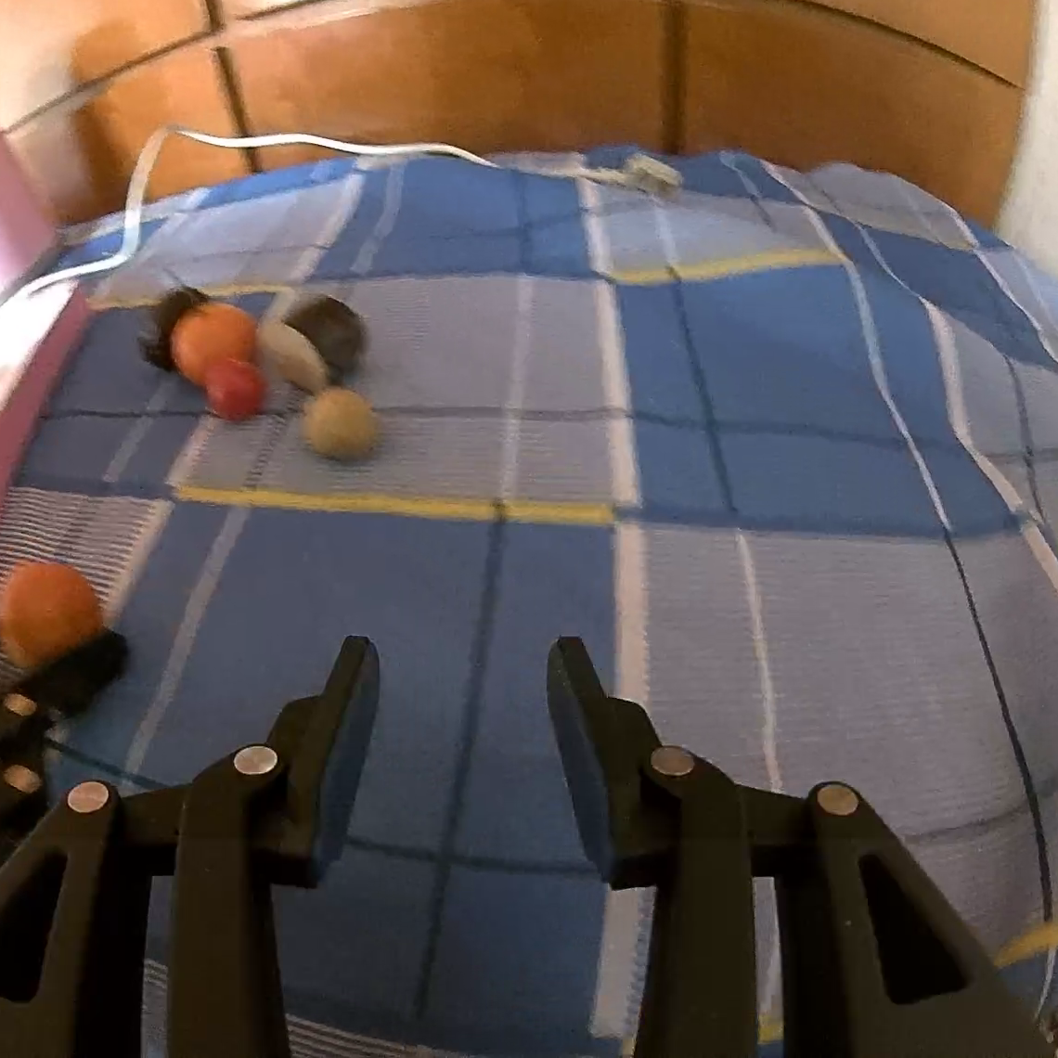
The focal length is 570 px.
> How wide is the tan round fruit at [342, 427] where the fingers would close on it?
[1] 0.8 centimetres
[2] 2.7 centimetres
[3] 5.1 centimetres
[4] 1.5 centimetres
[2]
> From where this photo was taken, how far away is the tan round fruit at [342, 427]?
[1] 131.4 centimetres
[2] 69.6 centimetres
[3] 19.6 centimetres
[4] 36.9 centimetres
[3]
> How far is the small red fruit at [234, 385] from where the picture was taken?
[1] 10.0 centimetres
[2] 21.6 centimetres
[2]
